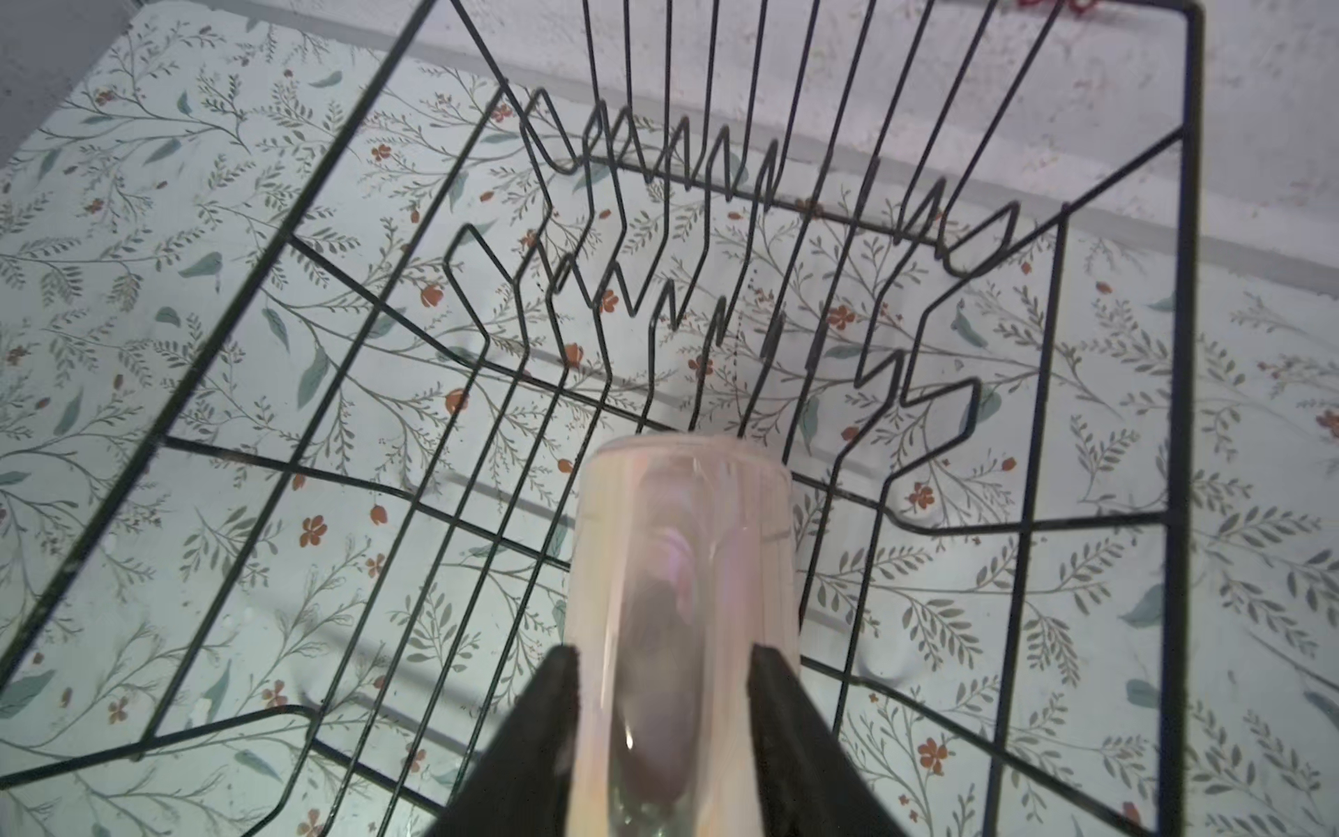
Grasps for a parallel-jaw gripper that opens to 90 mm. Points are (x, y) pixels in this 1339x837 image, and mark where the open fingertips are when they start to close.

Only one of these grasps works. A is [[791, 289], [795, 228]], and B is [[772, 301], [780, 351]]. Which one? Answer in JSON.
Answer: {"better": "A", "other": "slips"}

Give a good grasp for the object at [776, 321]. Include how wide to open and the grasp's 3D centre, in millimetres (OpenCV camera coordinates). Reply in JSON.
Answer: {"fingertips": [[750, 318], [801, 333]], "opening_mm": 32, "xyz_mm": [68, -47, 285]}

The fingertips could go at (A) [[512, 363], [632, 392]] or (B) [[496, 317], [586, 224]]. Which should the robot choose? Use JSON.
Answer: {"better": "A", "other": "blocked"}

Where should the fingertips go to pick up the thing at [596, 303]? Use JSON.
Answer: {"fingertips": [[509, 364], [637, 296]]}

